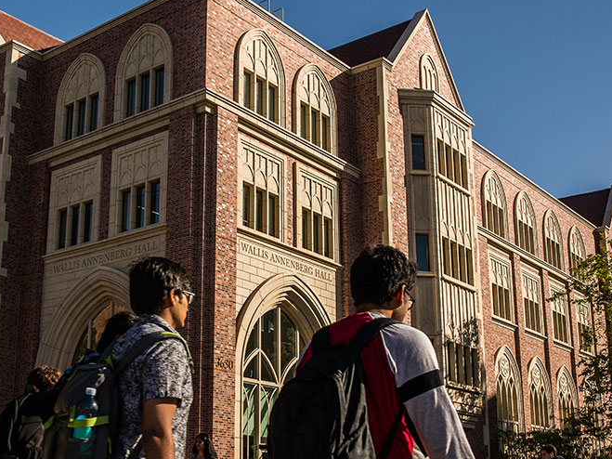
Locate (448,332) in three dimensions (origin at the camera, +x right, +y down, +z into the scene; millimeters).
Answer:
(4323, 3154, 26901)

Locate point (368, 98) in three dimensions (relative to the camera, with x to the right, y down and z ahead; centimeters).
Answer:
(189, -402, 2680)

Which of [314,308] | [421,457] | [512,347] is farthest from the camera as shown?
[512,347]

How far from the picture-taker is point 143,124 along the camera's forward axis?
21854mm

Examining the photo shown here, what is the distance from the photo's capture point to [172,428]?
368cm

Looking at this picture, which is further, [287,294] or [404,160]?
[404,160]

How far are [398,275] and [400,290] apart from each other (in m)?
0.07

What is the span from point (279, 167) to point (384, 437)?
19.6 metres

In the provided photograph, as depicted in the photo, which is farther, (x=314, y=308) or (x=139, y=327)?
(x=314, y=308)

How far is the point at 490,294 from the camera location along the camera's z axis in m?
33.8

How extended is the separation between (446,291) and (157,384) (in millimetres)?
24305

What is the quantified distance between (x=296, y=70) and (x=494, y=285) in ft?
47.5

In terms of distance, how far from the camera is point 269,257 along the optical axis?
862 inches

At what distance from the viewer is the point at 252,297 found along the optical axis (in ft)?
68.5

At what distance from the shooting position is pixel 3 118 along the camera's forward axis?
79.5ft

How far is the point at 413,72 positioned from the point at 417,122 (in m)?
2.07

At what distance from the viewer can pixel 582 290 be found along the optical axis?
32.5 metres

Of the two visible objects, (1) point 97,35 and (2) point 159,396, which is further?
(1) point 97,35

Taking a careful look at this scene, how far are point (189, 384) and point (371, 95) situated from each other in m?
23.6

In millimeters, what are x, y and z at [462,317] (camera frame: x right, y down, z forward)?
(4955, 2799, 27969)

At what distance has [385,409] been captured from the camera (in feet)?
11.1

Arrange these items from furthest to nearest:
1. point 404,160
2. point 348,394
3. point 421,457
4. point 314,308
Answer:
point 404,160 > point 314,308 > point 421,457 > point 348,394

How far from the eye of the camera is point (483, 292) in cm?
3310
